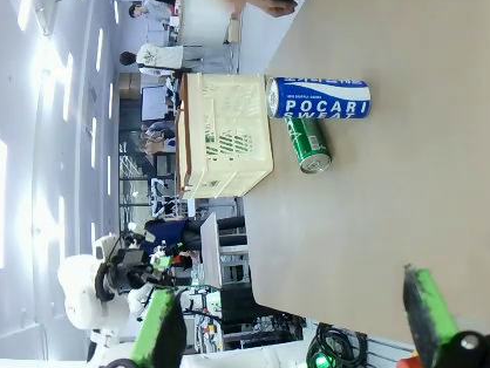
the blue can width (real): 5 centimeters
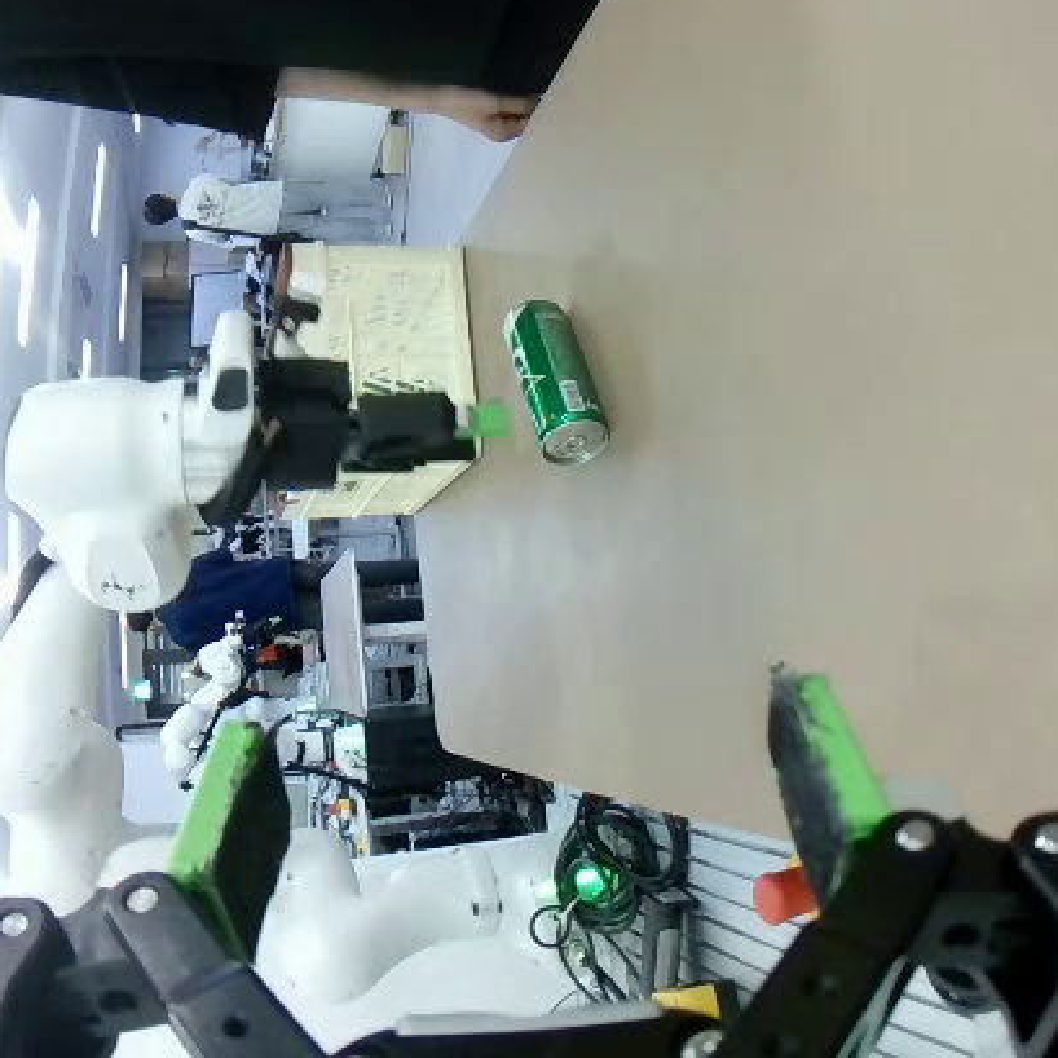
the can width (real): 5 centimeters
